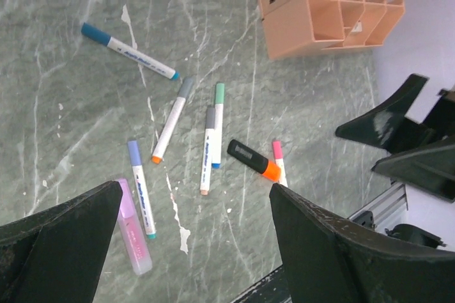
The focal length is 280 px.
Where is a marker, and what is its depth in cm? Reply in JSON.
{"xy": [90, 31], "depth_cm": 30.3}
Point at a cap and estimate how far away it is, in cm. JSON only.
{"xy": [131, 144], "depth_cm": 32.9}
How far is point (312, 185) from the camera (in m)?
0.528
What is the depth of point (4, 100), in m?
0.267
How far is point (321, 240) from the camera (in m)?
0.083
